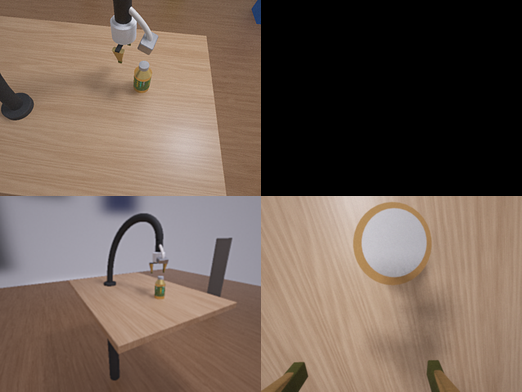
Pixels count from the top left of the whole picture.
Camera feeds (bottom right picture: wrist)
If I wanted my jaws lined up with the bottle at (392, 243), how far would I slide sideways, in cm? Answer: right by 1.4 cm
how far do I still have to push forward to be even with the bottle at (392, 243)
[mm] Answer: about 7 mm
